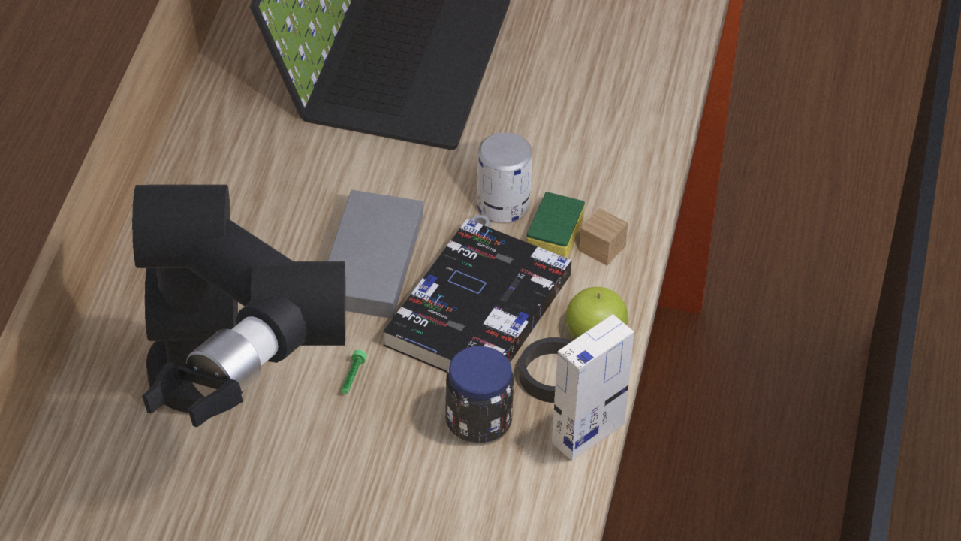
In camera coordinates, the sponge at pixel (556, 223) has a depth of 3.41 m.
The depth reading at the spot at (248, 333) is 2.89 m.
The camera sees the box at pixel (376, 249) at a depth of 3.37 m.
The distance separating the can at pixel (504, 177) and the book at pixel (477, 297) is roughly 0.18 m.
